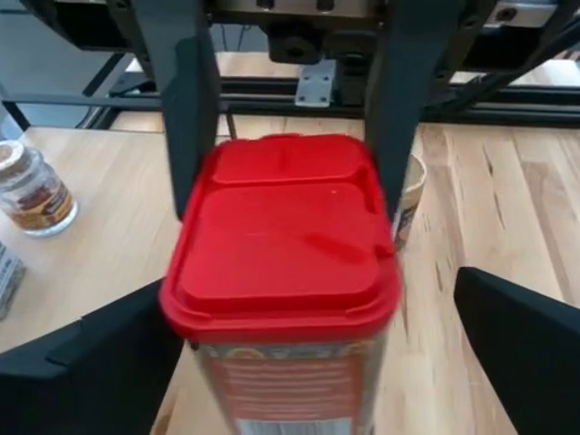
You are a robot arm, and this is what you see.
Operator: Suppose a light puff of air blows the red lid at pixel (x=283, y=277) slightly toward the camera's right. Do the red lid at pixel (x=283, y=277) and the jar at pixel (x=17, y=177) end up further apart or closer together?
Robot: further apart
Operator: Excluding the object nearer the right edge of the view, which one remains, the red lid at pixel (x=283, y=277) or the jar at pixel (x=17, y=177)?
Robot: the jar
Operator: If the only one of the jar at pixel (x=17, y=177) and the red lid at pixel (x=283, y=277) left unmoved is the one nearest the lens, is the red lid at pixel (x=283, y=277) left unmoved?
Robot: yes
Operator: Judging sizes from this photo as if everything were the same distance away, would you underestimate or overestimate the size of the jar at pixel (x=17, y=177) relative to the red lid at pixel (x=283, y=277)?
Robot: underestimate
